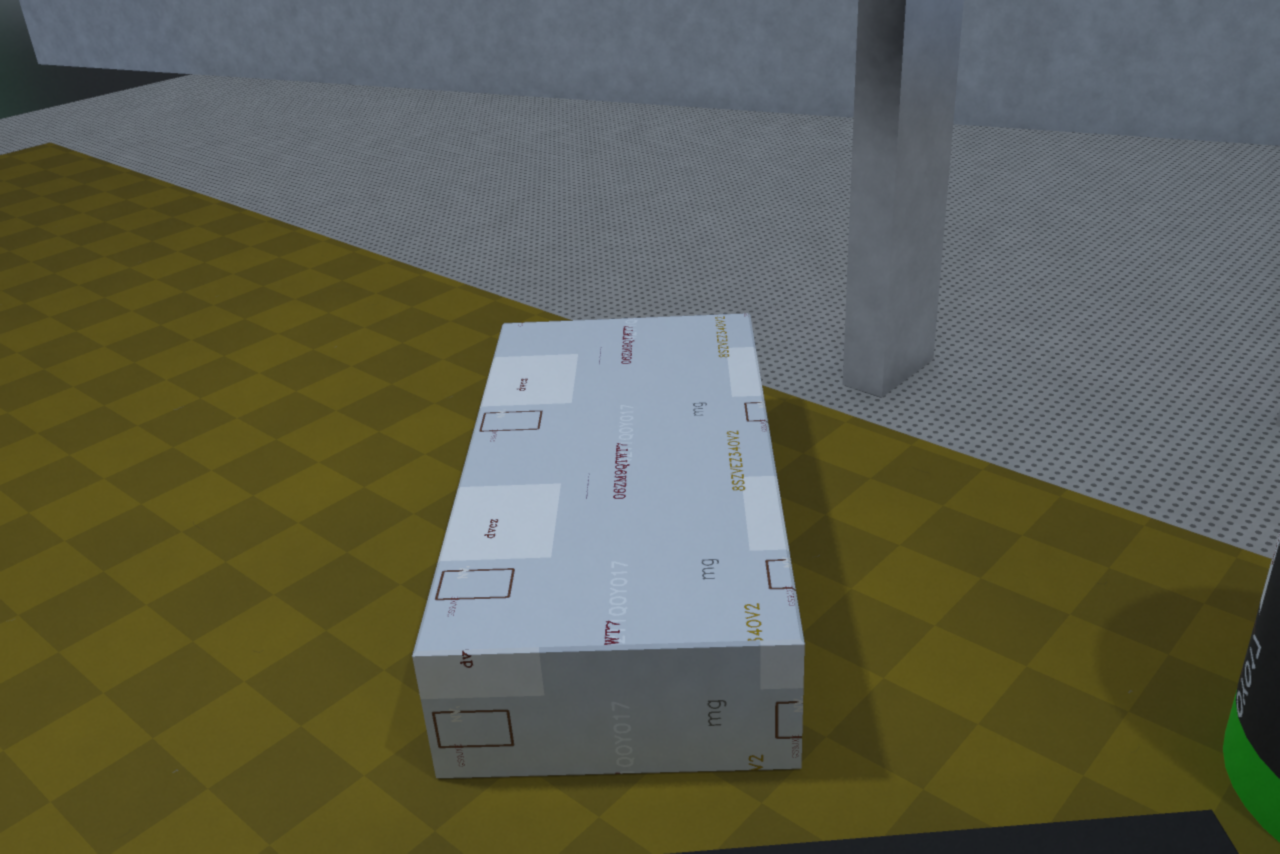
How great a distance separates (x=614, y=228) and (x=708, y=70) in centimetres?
115.3

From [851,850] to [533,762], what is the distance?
0.261ft

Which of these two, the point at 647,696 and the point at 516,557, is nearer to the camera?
the point at 647,696

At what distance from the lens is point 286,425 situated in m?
0.426

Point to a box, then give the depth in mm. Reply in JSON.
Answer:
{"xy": [616, 562], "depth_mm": 278}

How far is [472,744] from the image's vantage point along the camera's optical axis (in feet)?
0.874

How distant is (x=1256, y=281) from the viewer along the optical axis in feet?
8.097

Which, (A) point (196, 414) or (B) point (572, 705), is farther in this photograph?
(A) point (196, 414)

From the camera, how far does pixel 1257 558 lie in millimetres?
329

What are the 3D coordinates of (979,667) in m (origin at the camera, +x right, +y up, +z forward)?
(0.087, -0.062, 0.296)

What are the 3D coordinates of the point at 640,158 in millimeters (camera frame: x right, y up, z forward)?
(1, 800, 3448)

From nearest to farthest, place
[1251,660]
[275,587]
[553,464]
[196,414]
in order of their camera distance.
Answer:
[1251,660]
[553,464]
[275,587]
[196,414]

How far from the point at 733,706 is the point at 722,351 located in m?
0.143

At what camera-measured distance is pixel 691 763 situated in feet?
0.881

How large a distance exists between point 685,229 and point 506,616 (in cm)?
271.0

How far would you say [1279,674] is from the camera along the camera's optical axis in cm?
23.7

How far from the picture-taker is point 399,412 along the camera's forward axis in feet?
1.411

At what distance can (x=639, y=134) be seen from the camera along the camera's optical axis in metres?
3.667
